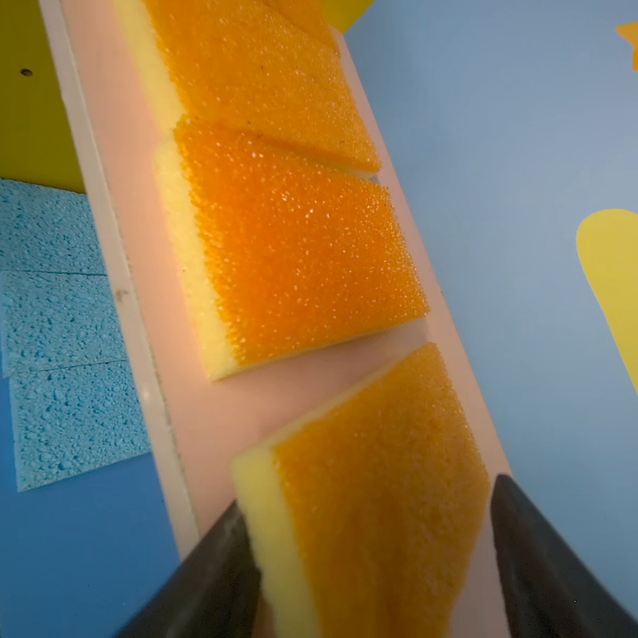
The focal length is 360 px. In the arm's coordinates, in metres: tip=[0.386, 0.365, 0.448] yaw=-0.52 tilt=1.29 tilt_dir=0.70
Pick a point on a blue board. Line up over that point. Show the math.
Blue board: pixel (78, 546)
Spot straight below the gripper: (35, 556)
Gap right in the image ≈ 0.022 m
Gap up in the image ≈ 0.007 m
Image right, in the arm's axes = (cos(yaw), sin(yaw)) = (cos(-0.52), sin(-0.52)) = (0.868, -0.497)
Image up, in the arm's axes = (-sin(yaw), cos(yaw)) = (0.497, 0.868)
Move = gap right · image right + gap up · image up = 0.022 · (0.868, -0.497) + 0.007 · (0.497, 0.868) = (0.023, -0.005) m
Goal = tip + move = (0.386, 0.365) + (0.023, -0.005) = (0.409, 0.360) m
Length of the move = √(0.023² + (-0.005)²) = 0.024 m
Lined up to begin with (within 0.02 m)? 0.024 ≥ 0.02, so no
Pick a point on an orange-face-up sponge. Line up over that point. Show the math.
Orange-face-up sponge: pixel (299, 275)
Spot straight below the gripper: (35, 556)
Gap right in the image ≈ -0.025 m, after correcting for the viewing angle (in raw pixels, the point is right of the landing spot)
Gap up in the image ≈ 0.060 m
Image right, in the arm's axes = (cos(yaw), sin(yaw)) = (cos(-0.52), sin(-0.52)) = (0.868, -0.497)
Image up, in the arm's axes = (-sin(yaw), cos(yaw)) = (0.497, 0.868)
Move = gap right · image right + gap up · image up = -0.025 · (0.868, -0.497) + 0.060 · (0.497, 0.868) = (0.008, 0.065) m
Goal = tip + move = (0.386, 0.365) + (0.008, 0.065) = (0.394, 0.430) m
Length of the move = √(0.008² + 0.065²) = 0.065 m
Lined up to begin with (within 0.02 m)? 0.065 ≥ 0.02, so no
